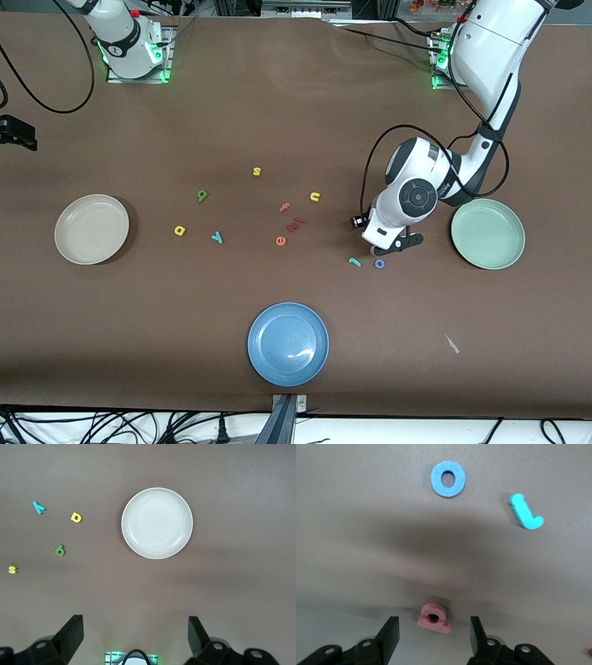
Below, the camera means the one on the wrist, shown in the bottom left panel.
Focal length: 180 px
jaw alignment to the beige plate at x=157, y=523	1.5 inches to the right and 4.3 inches up
